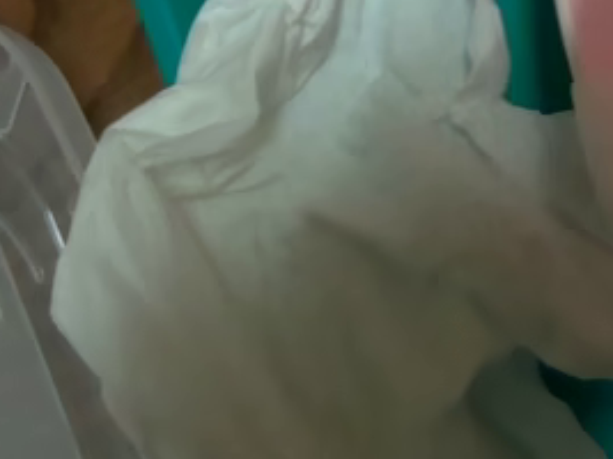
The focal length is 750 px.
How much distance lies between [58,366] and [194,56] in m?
0.072

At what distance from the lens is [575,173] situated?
96 mm

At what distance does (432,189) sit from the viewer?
0.098m

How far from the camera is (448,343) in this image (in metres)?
0.097

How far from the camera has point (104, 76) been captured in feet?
0.468

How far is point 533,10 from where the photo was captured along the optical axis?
0.357 ft

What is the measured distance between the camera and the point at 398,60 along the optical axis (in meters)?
0.105

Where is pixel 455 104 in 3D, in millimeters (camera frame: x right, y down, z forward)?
(21, -17, 102)

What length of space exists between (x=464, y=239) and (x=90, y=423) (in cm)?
8.8

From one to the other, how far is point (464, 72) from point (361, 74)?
0.047 feet

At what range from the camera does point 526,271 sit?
0.093 metres

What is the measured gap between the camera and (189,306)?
0.100m

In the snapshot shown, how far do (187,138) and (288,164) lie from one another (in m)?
0.013

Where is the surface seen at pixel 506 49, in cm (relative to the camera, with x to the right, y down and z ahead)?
(2.8, -2.6, 10.4)

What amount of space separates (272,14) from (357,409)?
0.054 meters

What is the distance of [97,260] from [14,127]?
5.6 cm

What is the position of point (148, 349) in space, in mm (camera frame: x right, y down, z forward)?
(-20, 16, 100)

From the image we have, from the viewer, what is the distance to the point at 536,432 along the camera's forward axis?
0.100 meters
